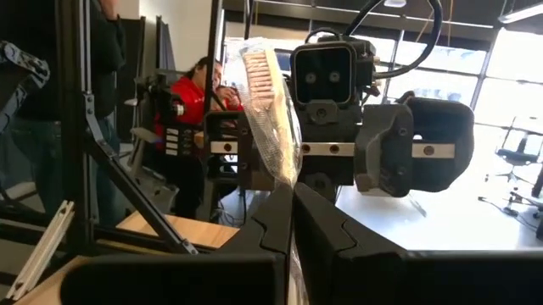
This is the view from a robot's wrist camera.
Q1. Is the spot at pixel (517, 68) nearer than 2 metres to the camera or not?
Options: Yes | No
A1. No

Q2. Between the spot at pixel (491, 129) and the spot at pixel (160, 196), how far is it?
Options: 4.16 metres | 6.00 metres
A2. 4.16 metres

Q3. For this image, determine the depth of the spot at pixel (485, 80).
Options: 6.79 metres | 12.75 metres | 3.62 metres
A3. 3.62 metres

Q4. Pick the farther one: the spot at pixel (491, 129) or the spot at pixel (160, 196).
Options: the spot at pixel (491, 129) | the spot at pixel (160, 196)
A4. the spot at pixel (491, 129)

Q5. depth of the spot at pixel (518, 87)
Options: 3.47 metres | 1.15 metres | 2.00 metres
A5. 3.47 metres

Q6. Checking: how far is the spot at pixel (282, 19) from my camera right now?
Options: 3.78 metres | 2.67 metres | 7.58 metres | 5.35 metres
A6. 3.78 metres

